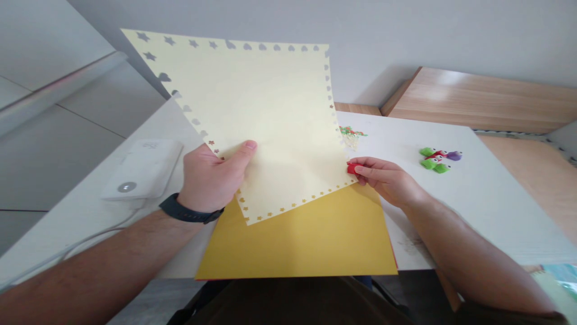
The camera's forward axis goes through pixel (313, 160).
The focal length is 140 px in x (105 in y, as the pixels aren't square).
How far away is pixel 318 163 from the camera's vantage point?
249 mm

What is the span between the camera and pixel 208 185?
0.16 meters

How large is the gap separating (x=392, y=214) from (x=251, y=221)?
26.3 cm

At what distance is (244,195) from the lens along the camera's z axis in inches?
8.07

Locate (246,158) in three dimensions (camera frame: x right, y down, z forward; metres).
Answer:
(-0.094, -0.003, 0.198)

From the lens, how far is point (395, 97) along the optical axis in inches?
32.30

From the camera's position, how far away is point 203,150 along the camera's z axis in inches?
7.02

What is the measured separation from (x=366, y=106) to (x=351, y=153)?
2.670 feet

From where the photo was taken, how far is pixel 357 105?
38.38 inches

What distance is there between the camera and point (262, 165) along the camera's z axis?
21.7 cm

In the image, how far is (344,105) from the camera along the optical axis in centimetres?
97.3

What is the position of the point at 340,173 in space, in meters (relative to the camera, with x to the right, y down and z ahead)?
(0.052, 0.033, 0.268)

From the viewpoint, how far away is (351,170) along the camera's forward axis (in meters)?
0.28

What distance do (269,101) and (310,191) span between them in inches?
7.73

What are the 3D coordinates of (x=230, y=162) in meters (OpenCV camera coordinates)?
(-0.107, 0.003, 0.183)

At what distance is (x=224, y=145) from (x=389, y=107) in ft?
3.27

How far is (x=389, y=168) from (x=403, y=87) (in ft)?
2.77

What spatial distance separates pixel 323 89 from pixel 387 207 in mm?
320
